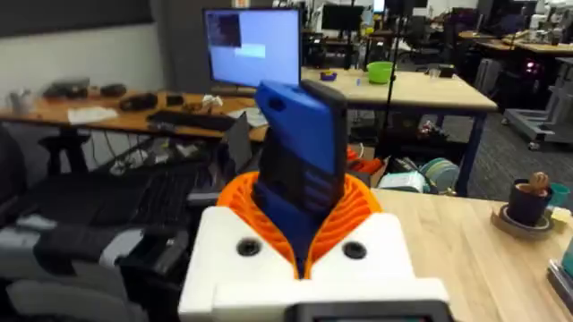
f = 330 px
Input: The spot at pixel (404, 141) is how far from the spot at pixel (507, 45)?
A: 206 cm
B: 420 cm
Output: B
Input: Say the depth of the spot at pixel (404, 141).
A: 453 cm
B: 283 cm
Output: B
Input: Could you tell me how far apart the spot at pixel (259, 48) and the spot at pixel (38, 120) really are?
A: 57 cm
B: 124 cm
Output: B
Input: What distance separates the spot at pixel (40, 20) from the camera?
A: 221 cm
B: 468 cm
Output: A
